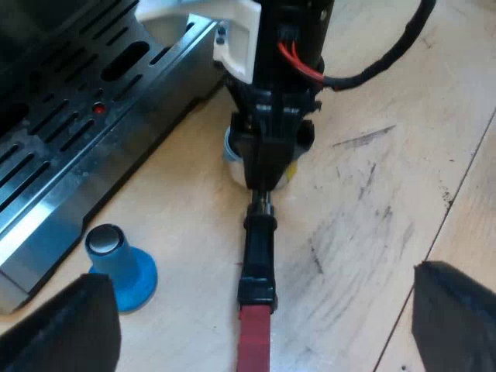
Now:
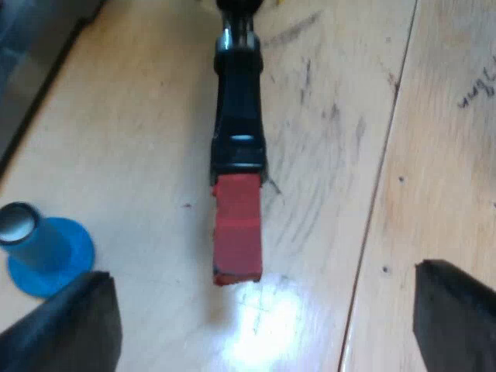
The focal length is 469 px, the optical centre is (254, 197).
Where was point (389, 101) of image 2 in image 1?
[440, 215]
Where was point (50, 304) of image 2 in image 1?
on the gripper
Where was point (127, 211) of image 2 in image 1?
[190, 257]
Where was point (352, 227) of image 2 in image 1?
[380, 319]
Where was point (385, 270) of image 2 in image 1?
[404, 368]
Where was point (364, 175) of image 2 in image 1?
[402, 275]
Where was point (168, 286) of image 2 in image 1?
[207, 328]
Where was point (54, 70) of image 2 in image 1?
[164, 133]
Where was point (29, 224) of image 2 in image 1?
[114, 244]
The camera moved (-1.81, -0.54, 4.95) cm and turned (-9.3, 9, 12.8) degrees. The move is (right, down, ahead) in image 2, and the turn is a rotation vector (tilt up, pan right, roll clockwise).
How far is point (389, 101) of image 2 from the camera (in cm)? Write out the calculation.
Same point in image 1: (440, 215)
Lens distortion: small
Corrected for the turn = (440, 215) rotated by (9.3, -9, -12.8) degrees = (352, 108)
Shift in x = 352 - 389 = -37 px
Pixels from centre = 352 - 254 = 98 px
Depth = (focal length × move right - pixels from centre × move ahead) / shift = (469 × (-1.81) - 98 × 4.95) / (-37) = (-848.89 - 485.1) / (-37) = -1333.99 / (-37) = 36.1 cm
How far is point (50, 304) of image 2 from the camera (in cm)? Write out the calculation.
Same point in image 1: it moves with the camera, so can't triangulate
Depth by eye ≈ 9.8 cm
